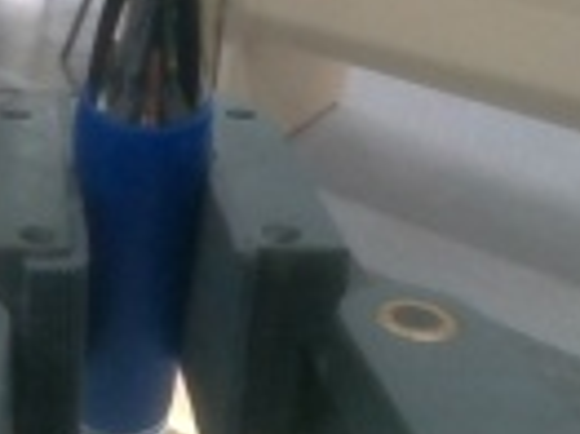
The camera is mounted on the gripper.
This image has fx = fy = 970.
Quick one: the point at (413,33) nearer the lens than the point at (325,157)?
Yep.
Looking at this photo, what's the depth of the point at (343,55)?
5.5 feet, roughly.
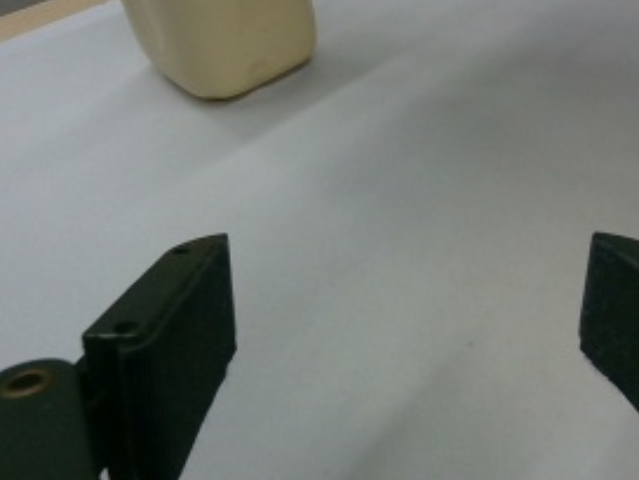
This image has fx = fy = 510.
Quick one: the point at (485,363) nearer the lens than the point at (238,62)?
Yep.
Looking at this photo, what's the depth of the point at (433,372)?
0.6 feet, roughly.
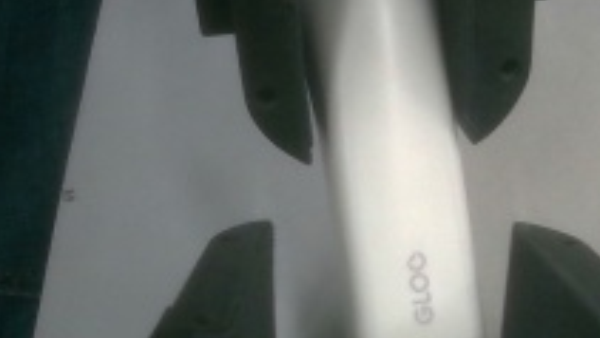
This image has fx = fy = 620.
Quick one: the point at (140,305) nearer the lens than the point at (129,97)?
Yep.
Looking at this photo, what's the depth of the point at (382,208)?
0.3 feet, roughly.
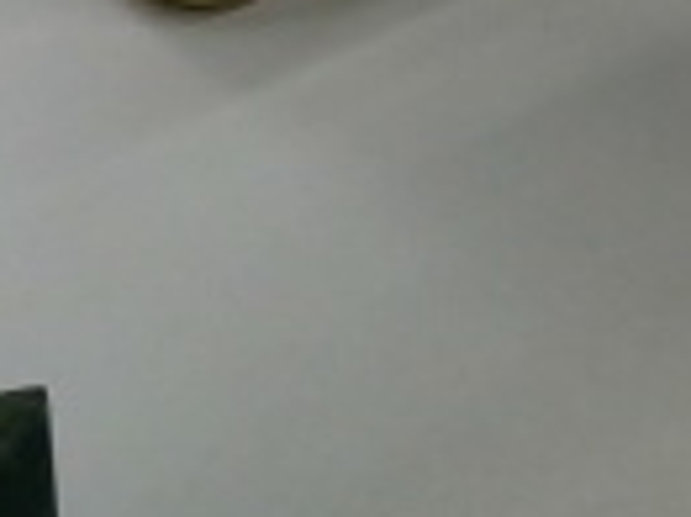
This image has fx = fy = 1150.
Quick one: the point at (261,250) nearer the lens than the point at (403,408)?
Nope.
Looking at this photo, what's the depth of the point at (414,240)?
0.8 feet, roughly.
